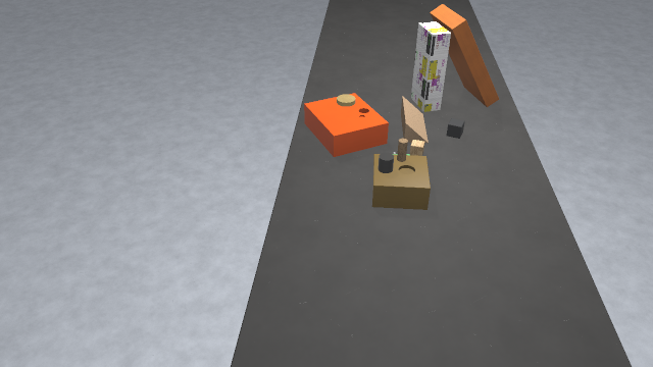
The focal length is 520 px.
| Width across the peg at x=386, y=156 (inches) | 1.1 in |
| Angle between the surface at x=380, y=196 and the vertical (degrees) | 0 deg |
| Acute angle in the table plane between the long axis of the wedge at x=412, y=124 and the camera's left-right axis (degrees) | 86 deg |
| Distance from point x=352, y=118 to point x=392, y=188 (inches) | 9.5 in |
